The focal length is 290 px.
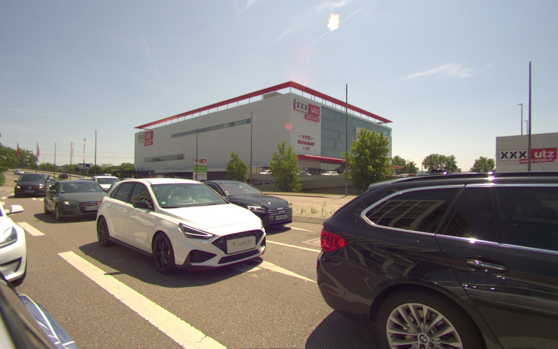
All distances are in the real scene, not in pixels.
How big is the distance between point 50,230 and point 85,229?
968mm

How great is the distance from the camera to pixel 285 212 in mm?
7821

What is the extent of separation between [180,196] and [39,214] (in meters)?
9.77

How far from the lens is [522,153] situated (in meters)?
28.9

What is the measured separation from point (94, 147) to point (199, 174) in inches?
967

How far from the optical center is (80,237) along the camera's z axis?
23.9 ft

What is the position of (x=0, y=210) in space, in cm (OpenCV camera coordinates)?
(-427, 56, 450)

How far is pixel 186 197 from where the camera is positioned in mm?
6306

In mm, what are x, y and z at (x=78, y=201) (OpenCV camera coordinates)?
(-6668, 922, 9842)

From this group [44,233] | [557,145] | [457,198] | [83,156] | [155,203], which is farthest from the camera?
[83,156]

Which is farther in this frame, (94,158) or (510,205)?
(94,158)

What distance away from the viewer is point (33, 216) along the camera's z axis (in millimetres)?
11668

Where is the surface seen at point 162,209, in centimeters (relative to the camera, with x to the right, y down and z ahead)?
(-181, 57, 470)

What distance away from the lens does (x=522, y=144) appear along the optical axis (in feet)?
94.8

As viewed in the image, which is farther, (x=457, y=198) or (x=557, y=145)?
(x=557, y=145)

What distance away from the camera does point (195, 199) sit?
680cm

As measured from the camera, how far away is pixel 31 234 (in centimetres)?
766

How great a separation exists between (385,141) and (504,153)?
1153 cm

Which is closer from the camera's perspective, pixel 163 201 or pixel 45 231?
pixel 163 201

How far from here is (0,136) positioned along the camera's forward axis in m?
57.6

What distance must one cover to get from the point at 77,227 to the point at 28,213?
5645 millimetres

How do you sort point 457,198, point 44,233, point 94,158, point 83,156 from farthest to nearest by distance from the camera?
point 83,156 > point 94,158 > point 44,233 > point 457,198

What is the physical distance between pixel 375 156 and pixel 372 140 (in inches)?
77.3
